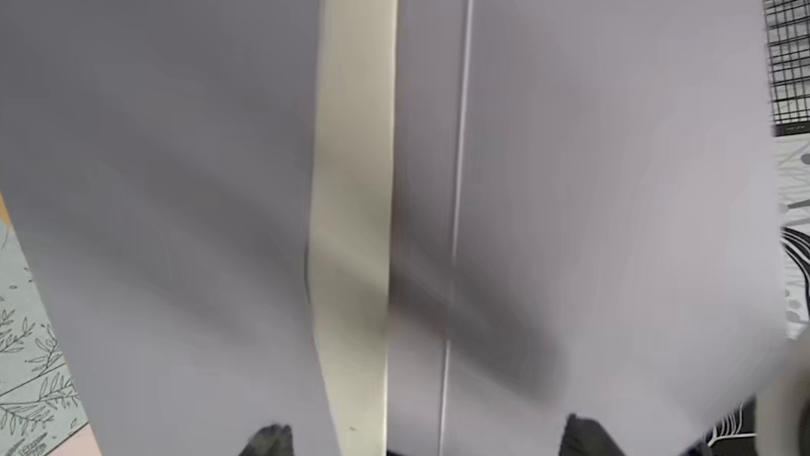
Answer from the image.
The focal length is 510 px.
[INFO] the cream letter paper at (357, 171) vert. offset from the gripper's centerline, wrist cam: up 44 mm
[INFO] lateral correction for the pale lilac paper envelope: left
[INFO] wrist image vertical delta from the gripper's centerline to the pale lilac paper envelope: up 63 mm
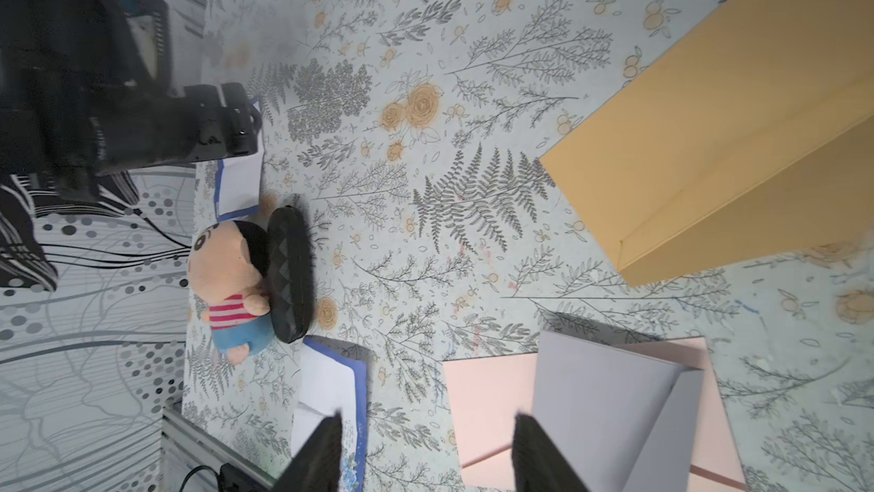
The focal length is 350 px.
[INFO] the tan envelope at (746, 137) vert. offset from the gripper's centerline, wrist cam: up 35 mm
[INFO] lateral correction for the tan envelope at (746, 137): right
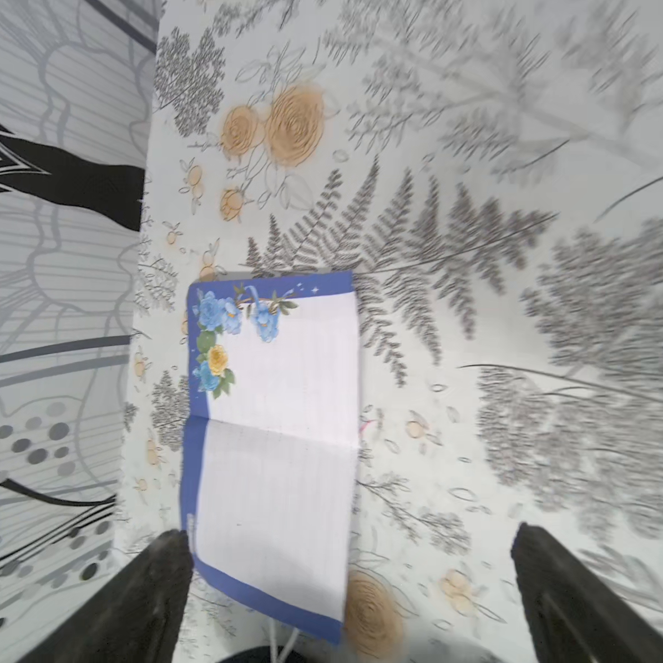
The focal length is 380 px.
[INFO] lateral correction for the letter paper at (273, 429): left
